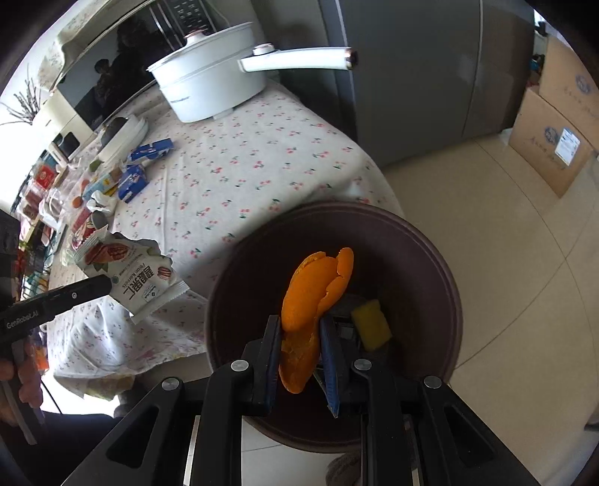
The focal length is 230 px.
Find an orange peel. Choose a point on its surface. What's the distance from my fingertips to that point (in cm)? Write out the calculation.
Where the fingertips would meet: at (303, 326), depth ≈ 12.9 cm
Orange peel: at (319, 282), depth ≈ 11.6 cm
Forward = object depth − fingertip depth = 11.6 − 12.9 = -1.3 cm
Right of the fingertips ≈ 0.8 cm
Down from the fingertips ≈ -2.6 cm
Distance = √(forward² + right² + down²) = √((-1.3)² + 0.8² + (-2.6)²) = 3.0 cm
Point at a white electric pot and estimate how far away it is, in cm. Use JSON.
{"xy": [190, 81], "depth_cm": 28.1}
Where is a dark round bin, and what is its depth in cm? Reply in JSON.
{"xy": [400, 268], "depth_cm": 26.8}
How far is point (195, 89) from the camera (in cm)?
29.9
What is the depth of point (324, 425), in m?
0.197
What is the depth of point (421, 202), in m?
0.529
